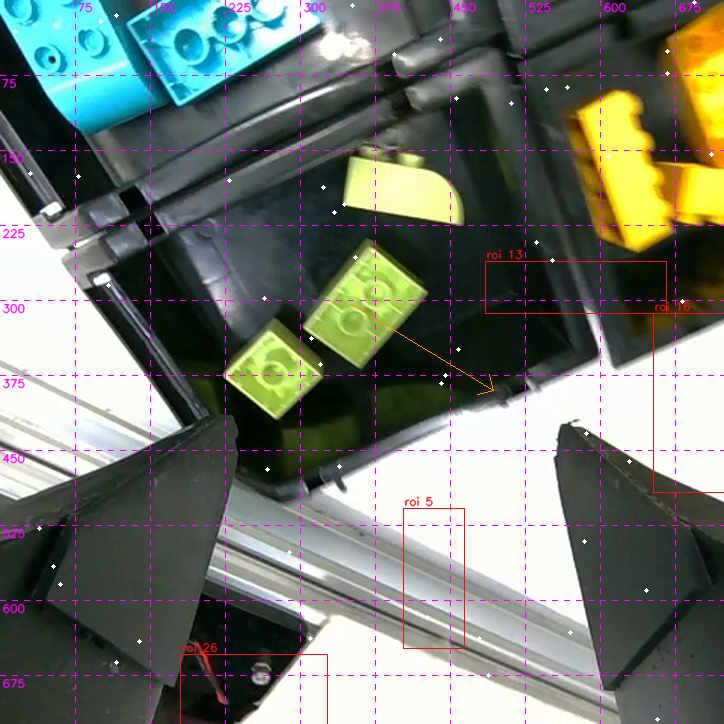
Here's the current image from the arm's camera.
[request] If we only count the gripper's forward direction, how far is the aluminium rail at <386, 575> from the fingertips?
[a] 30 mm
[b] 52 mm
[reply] [b] 52 mm
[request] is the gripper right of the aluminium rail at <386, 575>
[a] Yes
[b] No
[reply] [a] Yes
